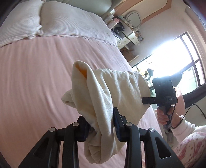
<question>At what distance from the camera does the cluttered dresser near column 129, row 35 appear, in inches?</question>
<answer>39 in</answer>
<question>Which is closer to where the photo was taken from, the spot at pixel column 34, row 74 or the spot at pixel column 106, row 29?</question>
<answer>the spot at pixel column 34, row 74</answer>
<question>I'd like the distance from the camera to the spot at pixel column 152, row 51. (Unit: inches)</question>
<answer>60 in</answer>
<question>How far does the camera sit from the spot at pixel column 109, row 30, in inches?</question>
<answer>21 in</answer>
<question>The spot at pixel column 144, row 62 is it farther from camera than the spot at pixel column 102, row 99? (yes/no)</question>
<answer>yes</answer>
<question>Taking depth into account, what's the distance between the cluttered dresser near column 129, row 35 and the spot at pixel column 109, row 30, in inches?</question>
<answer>27 in</answer>
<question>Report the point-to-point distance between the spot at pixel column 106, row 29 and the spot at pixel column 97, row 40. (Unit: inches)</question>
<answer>7 in</answer>
